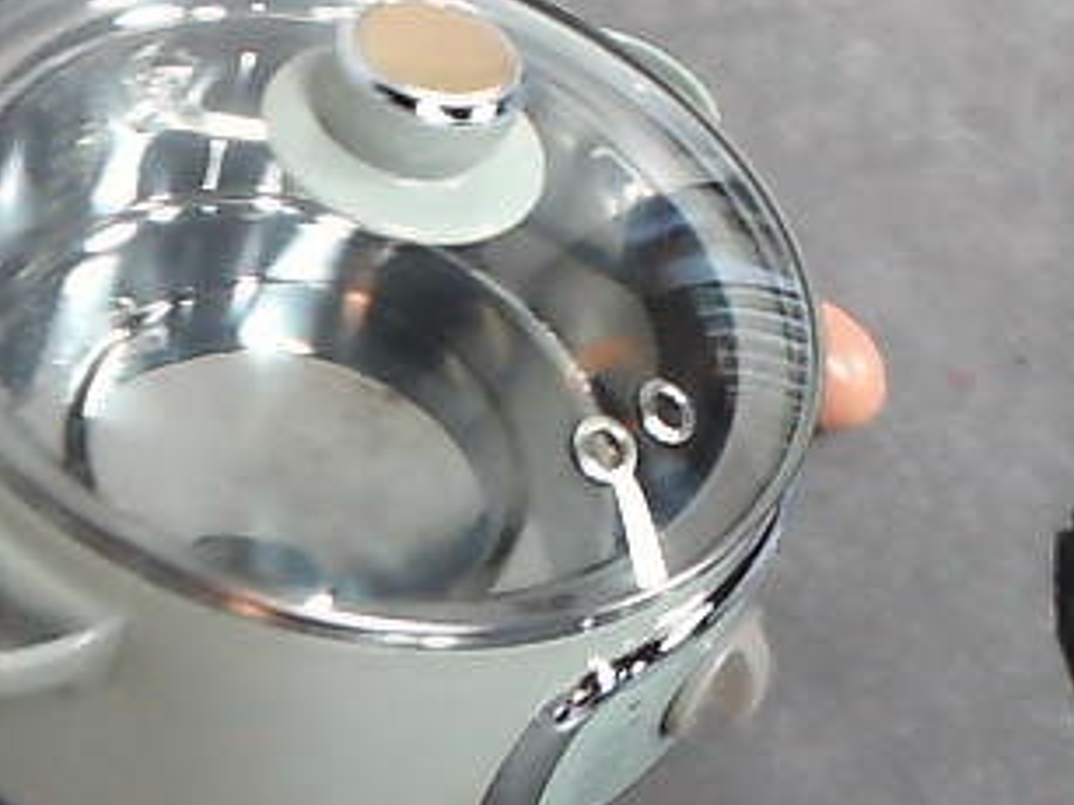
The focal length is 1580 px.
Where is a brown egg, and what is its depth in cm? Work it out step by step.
Position in the image: (855, 393)
Opposite edges: (853, 316), (853, 425)
Size in the image = 425 − 316 = 109 px
Actual size ≈ 4.0 cm
Distance = focal length × actual size ÷ size in the image = 1580 × 4.0 ÷ 109 = 58.0 cm
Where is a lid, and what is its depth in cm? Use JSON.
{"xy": [309, 260], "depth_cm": 50.2}
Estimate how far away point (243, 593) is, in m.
0.32
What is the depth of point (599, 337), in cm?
48.3
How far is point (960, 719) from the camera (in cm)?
52.3
